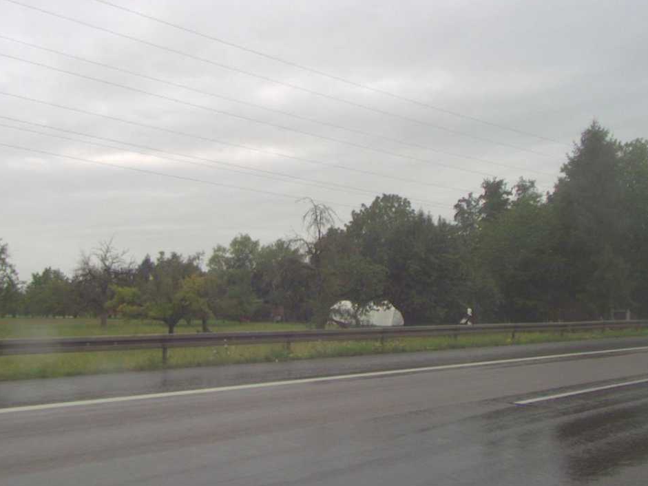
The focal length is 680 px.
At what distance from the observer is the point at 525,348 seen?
2212 cm

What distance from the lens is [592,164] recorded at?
5672 centimetres

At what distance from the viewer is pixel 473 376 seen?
13.8 m

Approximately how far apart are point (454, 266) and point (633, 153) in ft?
97.6

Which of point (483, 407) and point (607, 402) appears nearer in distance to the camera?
point (483, 407)

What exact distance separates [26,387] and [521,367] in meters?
10.4

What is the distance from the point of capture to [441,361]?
55.1 ft

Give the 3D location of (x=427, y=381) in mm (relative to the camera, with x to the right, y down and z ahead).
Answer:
(1870, 2462, 12757)

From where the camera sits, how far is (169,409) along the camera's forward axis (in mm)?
8857

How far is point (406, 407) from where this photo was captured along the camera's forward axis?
9.60m

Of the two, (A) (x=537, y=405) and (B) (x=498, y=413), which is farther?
(A) (x=537, y=405)

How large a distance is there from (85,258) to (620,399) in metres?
50.2

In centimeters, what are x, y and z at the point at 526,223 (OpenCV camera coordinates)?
(1633, -140, 5867)

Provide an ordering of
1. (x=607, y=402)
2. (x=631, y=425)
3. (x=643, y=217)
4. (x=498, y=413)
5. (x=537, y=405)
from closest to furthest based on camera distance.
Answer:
(x=631, y=425)
(x=498, y=413)
(x=537, y=405)
(x=607, y=402)
(x=643, y=217)

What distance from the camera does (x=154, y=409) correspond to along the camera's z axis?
346 inches

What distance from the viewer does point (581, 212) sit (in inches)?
2186

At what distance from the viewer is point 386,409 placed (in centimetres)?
925

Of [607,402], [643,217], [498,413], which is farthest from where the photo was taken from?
[643,217]

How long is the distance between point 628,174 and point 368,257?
117 feet

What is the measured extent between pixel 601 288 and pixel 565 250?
408 cm

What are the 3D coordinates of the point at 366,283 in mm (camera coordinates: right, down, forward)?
(2863, 2815, 48373)

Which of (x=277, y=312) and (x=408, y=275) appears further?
(x=277, y=312)

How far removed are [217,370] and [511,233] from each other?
46.8 meters
